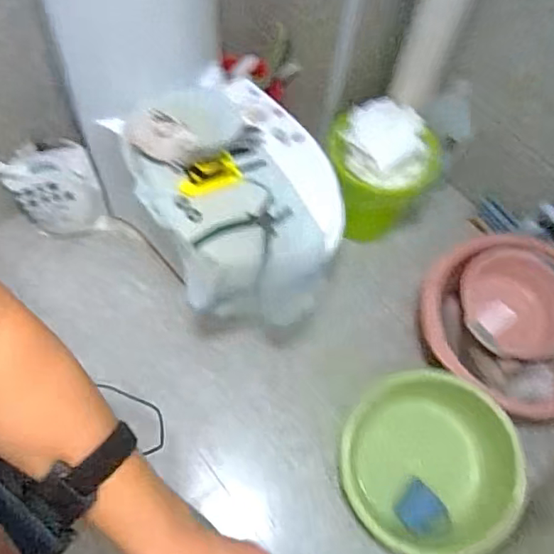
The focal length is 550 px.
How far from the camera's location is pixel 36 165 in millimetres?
1232

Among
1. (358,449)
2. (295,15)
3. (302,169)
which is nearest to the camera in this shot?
(302,169)

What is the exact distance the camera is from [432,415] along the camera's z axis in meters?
1.169

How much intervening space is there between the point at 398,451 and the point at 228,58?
1.075m

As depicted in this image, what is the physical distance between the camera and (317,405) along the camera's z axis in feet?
4.008

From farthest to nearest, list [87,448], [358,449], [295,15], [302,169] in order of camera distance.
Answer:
1. [295,15]
2. [358,449]
3. [302,169]
4. [87,448]

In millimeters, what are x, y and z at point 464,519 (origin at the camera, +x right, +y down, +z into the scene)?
(361, 468, 1071)

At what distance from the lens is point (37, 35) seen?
1.105 m

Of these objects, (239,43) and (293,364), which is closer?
(293,364)

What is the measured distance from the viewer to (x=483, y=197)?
139.8 centimetres

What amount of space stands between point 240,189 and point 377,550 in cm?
74.1

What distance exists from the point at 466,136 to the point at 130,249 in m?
0.887

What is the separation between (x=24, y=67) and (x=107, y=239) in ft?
1.435

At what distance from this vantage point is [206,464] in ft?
3.899

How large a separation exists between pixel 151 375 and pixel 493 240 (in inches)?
34.74

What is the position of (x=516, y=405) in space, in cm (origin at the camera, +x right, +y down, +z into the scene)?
(50.3, 27.0, 117.1)

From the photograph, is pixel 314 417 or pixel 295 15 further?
pixel 295 15

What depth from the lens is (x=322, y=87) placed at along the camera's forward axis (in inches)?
58.13

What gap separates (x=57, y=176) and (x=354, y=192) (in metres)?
0.688

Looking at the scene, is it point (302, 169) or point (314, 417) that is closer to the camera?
point (302, 169)

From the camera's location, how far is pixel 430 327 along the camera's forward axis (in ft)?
4.428

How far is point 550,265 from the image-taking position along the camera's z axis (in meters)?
1.341

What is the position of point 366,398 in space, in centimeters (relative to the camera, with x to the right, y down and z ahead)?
(19.6, 26.6, 121.0)
